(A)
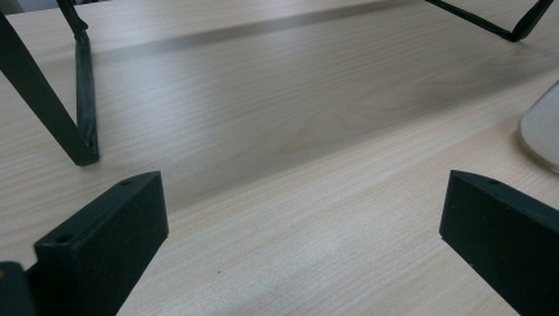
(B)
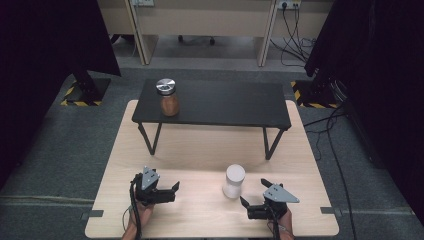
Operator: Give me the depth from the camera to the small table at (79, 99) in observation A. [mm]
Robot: 230 mm
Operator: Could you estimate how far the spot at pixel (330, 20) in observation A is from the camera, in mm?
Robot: 351 mm
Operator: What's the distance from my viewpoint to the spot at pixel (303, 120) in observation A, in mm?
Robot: 228 mm
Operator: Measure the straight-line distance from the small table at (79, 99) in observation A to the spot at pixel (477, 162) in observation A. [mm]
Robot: 309 mm
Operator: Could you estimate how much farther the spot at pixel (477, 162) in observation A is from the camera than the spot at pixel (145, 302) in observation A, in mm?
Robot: 65 mm
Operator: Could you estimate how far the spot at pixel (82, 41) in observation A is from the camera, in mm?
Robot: 287 mm
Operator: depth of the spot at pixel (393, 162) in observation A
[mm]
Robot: 201 mm
